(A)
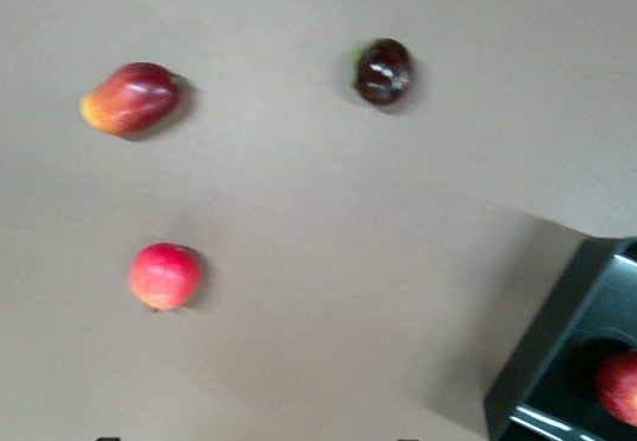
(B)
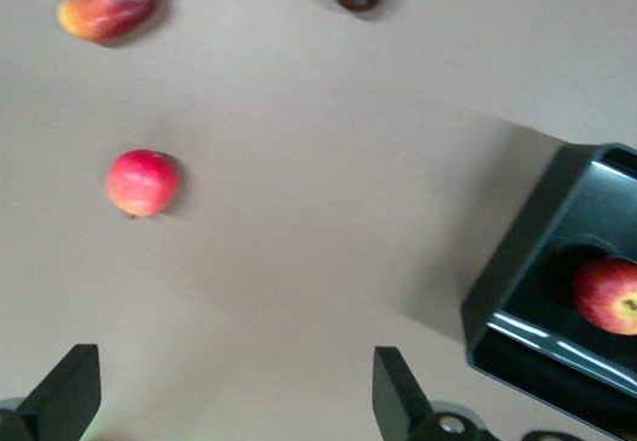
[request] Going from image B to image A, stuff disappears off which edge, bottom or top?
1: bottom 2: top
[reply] 1
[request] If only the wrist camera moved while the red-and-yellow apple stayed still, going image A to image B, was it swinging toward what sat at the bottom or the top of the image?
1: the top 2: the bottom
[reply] 2
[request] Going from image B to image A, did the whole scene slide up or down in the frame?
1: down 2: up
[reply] 1
